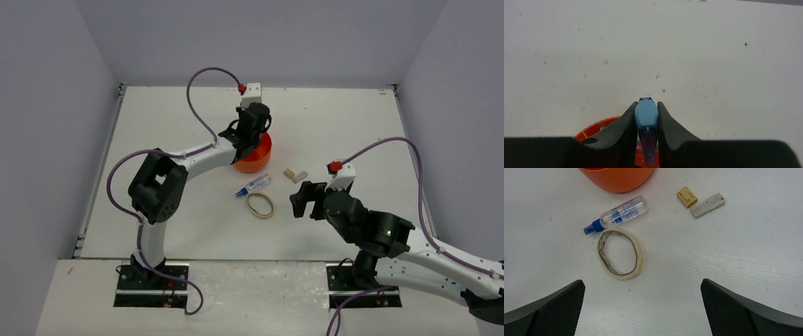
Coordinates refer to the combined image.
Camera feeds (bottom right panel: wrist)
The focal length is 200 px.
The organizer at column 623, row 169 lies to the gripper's left.
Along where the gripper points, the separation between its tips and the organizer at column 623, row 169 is 22 cm.
